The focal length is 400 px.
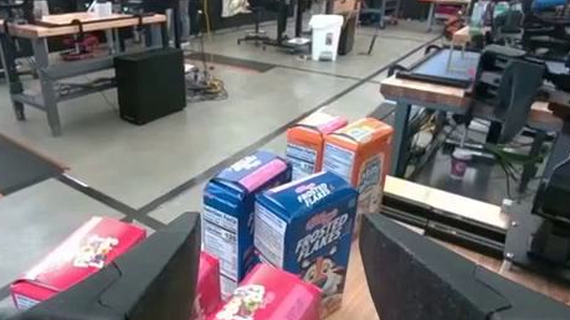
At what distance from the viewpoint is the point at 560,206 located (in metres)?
0.615

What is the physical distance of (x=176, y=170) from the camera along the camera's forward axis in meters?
2.743

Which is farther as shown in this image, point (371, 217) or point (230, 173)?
point (230, 173)

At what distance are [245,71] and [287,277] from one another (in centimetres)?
518.2

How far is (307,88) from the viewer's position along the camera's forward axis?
183.08 inches

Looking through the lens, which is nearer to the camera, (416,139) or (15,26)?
(416,139)

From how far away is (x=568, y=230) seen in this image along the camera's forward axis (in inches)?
24.99

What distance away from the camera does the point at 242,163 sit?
1.116ft

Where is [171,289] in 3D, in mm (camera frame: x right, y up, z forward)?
(-22, -25, 76)

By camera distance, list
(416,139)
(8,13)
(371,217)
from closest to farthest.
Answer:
(371,217), (416,139), (8,13)

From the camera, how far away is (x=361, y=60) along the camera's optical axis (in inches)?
235.07

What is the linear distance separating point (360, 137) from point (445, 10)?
7.564 metres

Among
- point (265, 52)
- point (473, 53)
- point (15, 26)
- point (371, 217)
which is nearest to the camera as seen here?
point (371, 217)

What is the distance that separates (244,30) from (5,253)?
5889 millimetres

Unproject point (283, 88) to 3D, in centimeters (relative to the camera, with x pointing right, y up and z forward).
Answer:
(-2.6, 81.3, 461.0)

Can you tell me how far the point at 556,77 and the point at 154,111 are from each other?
3.577 metres

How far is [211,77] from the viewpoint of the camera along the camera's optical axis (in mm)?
4782

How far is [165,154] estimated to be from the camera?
9.719 feet

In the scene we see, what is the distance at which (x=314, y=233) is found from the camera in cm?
30.1

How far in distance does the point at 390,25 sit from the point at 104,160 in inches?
241.74

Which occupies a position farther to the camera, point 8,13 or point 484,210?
point 8,13

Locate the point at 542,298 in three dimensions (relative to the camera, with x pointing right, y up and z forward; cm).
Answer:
(4.0, -2.2, 6.6)

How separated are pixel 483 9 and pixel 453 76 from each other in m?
0.483
